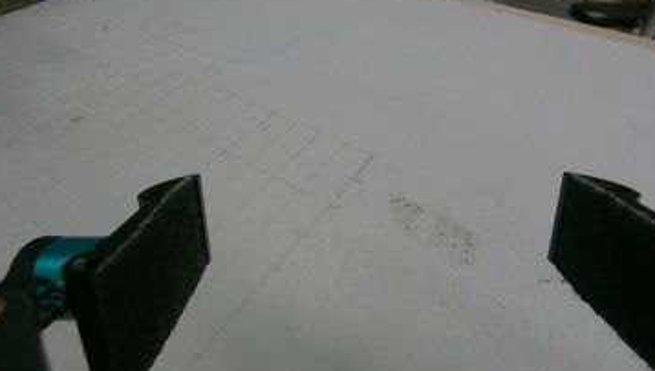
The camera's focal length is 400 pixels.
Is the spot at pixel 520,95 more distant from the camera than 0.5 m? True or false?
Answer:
False
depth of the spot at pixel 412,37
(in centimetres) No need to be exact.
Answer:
35 cm
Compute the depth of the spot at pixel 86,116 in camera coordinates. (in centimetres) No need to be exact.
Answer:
27 cm
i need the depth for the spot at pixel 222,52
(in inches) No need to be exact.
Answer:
13 in
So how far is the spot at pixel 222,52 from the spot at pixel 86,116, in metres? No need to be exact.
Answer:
0.12 m
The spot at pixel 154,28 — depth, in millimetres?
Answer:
366 mm
